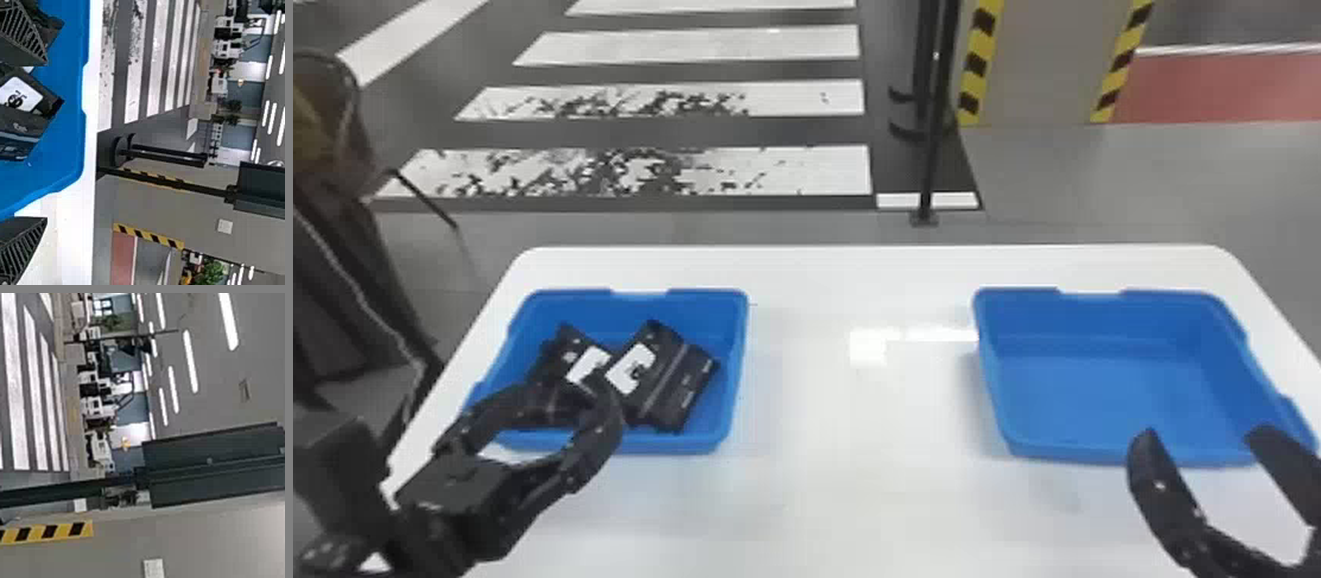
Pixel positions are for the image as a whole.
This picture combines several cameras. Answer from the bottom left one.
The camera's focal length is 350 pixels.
Q1. Need depth of the spot at pixel column 97, row 387 from the camera. (in feet)
A1. approx. 28.3ft

Q2. Verify: the spot at pixel column 73, row 550 has smaller depth from the camera than the spot at pixel column 196, row 303.
A2. yes

Q3. What depth does the camera see the spot at pixel column 58, row 566 at in feet?
A3. approx. 7.7ft

Q4. Estimate the distance between the camera and the spot at pixel column 114, row 308. (in feet)
A4. approx. 25.8ft

Q5. what depth is the spot at pixel column 158, row 553 at
(in feet)
A5. approx. 7.8ft

Q6. If you measured straight from the spot at pixel column 58, row 566 to the spot at pixel column 158, row 553 with a ruler, what would you get in feet?
A6. approx. 2.3ft

Q7. Distance from the spot at pixel column 196, row 303 to the spot at pixel column 114, row 308 in feet?
A7. approx. 8.2ft

